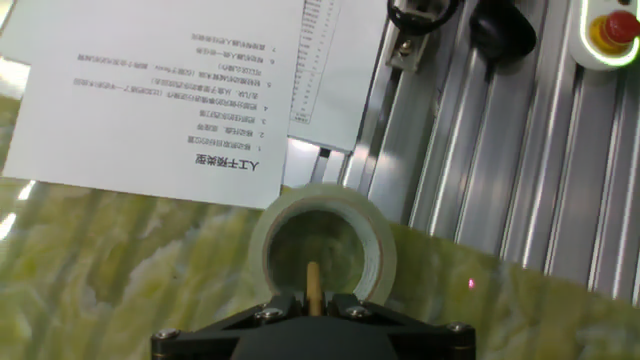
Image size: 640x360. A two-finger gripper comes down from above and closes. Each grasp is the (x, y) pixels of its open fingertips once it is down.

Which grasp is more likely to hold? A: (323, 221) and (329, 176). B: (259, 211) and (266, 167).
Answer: A

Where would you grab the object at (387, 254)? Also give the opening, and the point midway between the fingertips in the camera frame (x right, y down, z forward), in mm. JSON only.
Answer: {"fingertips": [[321, 175], [321, 221]], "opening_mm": 35, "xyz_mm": [-1, 17, 340]}

